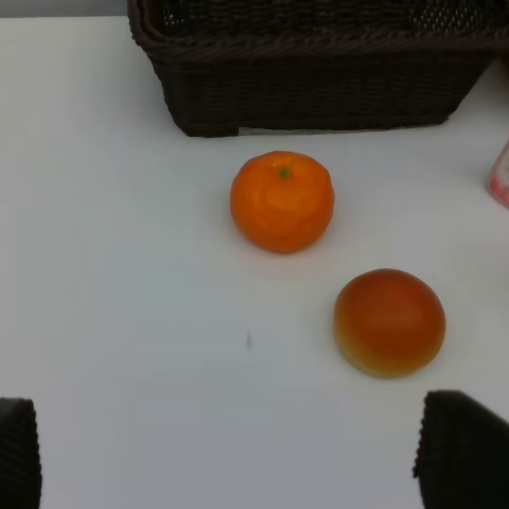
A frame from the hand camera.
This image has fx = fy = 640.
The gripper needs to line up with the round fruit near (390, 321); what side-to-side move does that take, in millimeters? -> 97 millimeters right
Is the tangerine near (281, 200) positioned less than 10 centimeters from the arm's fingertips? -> No
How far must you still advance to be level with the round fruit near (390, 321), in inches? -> About 8.3 inches
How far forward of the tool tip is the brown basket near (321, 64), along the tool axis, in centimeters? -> About 35.7 centimeters
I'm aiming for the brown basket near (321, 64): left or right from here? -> Right
